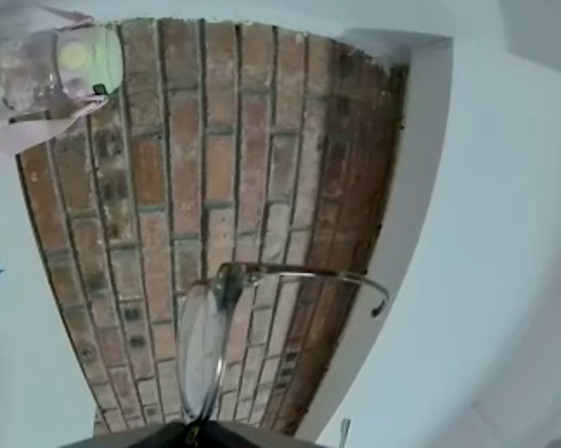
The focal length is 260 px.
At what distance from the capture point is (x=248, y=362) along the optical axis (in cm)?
63.9

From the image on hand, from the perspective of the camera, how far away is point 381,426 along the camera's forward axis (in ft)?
2.694

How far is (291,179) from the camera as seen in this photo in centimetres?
51.8

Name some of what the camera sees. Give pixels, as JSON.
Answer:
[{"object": "glasses", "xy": [206, 346]}]

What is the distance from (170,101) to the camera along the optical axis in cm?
38.0

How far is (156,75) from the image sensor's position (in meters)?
0.359

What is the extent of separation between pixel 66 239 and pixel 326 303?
2.004 ft

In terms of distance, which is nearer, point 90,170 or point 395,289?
point 90,170

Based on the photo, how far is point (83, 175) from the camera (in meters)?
0.339

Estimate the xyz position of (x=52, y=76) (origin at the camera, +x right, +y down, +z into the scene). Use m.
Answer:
(-0.193, -0.156, 0.181)

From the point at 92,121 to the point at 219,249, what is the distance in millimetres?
309

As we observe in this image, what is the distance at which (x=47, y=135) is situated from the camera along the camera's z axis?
192 mm

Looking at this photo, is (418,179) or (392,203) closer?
(418,179)

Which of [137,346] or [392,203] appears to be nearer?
[137,346]

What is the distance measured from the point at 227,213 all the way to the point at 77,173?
264 mm

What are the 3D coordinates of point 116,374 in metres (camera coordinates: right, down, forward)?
(-0.374, 0.346, 0.458)

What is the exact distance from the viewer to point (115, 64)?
0.705 ft

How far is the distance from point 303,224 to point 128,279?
366 millimetres
